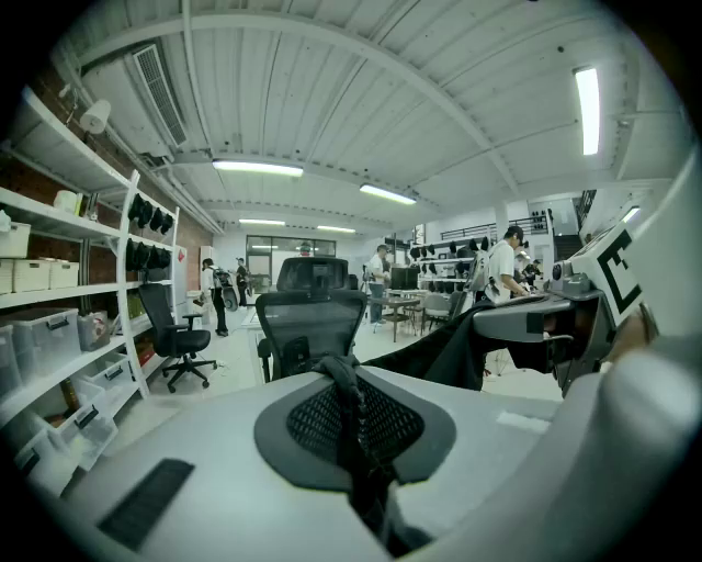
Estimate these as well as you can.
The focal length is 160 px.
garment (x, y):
column 454, row 352
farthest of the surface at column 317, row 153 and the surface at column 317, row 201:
The surface at column 317, row 201.
